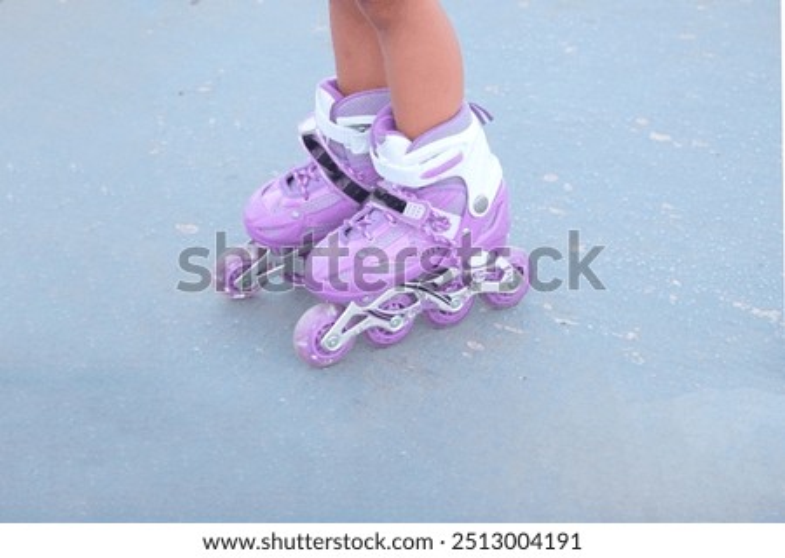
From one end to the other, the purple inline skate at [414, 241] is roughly 1 foot.
